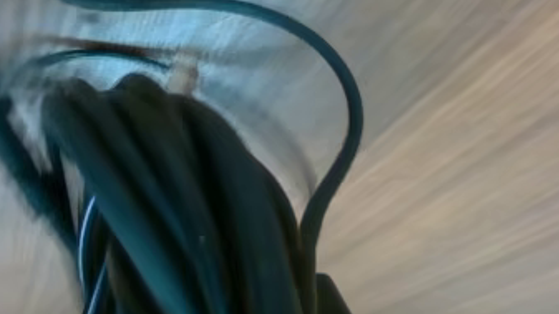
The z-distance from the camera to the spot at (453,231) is 32 centimeters.
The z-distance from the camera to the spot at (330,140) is 23 centimeters.
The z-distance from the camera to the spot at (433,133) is 23 centimeters.
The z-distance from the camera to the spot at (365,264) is 37 centimeters.
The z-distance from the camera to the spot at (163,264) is 7 centimeters.
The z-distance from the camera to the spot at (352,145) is 24 centimeters.
